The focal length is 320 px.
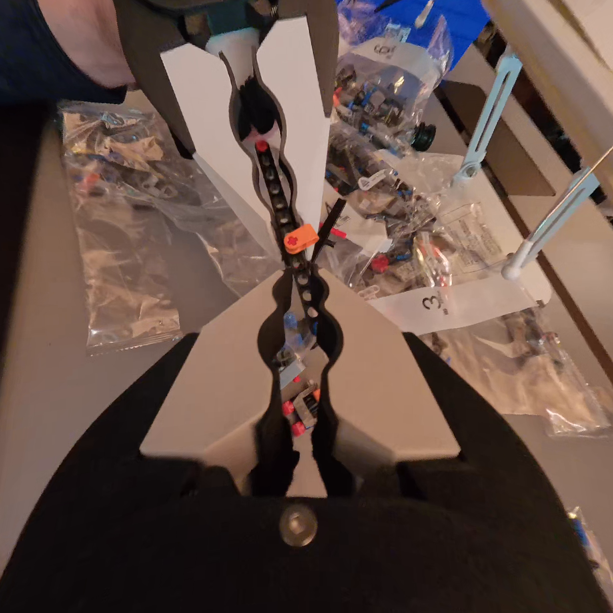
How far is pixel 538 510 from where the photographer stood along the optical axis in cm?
5.6

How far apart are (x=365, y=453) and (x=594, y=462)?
33.1 cm

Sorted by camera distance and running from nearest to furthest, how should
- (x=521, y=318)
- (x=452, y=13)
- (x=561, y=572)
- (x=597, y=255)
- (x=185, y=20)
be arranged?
1. (x=561, y=572)
2. (x=185, y=20)
3. (x=521, y=318)
4. (x=597, y=255)
5. (x=452, y=13)

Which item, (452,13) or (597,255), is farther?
(452,13)

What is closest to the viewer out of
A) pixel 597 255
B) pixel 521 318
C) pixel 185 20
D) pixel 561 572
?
pixel 561 572

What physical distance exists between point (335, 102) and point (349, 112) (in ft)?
0.071

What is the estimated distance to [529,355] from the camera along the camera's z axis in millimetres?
292

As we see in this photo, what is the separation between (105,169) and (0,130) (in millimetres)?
81

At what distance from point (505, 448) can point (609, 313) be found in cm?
43.3

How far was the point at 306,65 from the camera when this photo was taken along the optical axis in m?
0.139

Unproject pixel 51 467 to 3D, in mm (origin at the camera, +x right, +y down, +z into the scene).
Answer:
(-148, 93, 187)

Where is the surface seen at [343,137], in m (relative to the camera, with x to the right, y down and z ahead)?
(0.038, -0.173, 0.328)

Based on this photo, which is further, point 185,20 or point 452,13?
point 452,13

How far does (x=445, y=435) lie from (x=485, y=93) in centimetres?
68.0

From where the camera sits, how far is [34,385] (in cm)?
20.2

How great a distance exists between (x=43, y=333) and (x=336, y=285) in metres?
0.215

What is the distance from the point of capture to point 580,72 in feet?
0.628

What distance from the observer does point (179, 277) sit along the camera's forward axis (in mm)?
259

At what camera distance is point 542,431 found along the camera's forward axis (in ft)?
0.920

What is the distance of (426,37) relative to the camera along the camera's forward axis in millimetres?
462

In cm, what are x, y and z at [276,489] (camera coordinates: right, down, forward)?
(-1.9, 11.9, 21.1)

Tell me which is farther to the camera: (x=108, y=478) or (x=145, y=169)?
(x=145, y=169)

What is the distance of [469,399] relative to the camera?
7.6 centimetres
